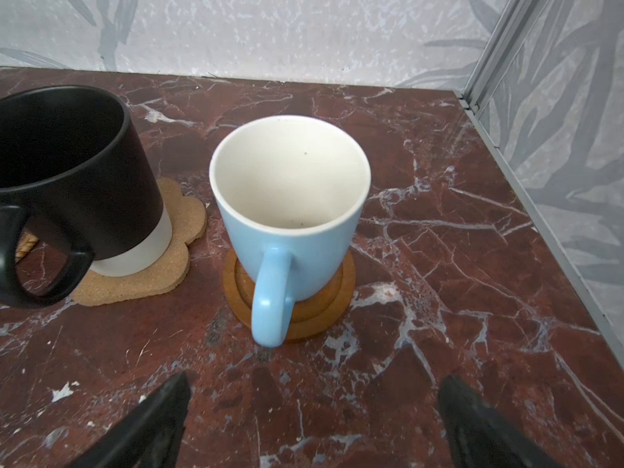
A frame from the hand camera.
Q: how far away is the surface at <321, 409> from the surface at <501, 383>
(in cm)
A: About 13.3 cm
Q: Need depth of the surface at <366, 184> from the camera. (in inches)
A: About 5.3 in
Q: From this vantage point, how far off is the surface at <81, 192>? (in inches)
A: About 5.5 in
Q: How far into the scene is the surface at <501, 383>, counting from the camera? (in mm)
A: About 193 mm
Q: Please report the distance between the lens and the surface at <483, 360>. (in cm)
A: About 20.1 cm
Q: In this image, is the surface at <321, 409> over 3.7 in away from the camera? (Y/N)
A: Y
